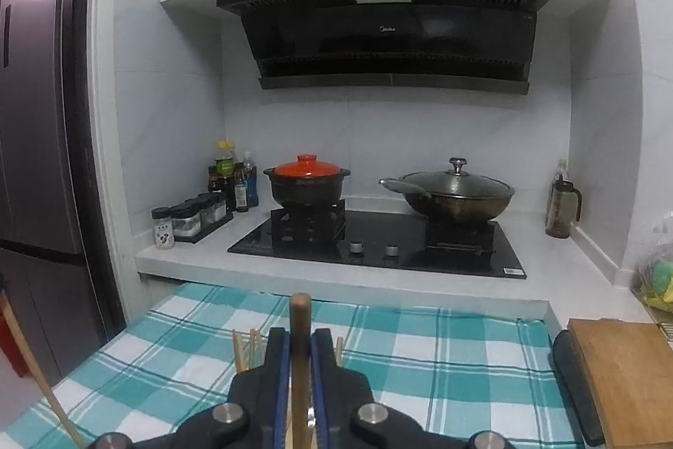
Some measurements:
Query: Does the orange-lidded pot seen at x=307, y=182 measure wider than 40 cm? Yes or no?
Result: no
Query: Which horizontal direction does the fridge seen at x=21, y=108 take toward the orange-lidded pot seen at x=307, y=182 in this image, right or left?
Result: right
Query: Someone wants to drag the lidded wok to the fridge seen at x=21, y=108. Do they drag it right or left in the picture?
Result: left
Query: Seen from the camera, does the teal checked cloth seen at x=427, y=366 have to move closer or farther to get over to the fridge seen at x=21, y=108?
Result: farther
